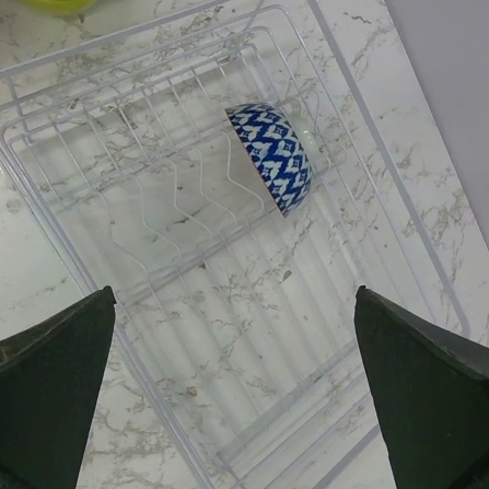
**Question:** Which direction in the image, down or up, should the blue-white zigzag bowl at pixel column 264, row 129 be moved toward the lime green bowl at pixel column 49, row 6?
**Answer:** up

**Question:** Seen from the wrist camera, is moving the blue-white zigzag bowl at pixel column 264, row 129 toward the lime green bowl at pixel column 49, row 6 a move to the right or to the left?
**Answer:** left

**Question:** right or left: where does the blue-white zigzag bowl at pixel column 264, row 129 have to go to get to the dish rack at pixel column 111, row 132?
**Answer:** left

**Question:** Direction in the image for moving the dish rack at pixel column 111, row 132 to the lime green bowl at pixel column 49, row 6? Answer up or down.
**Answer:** up

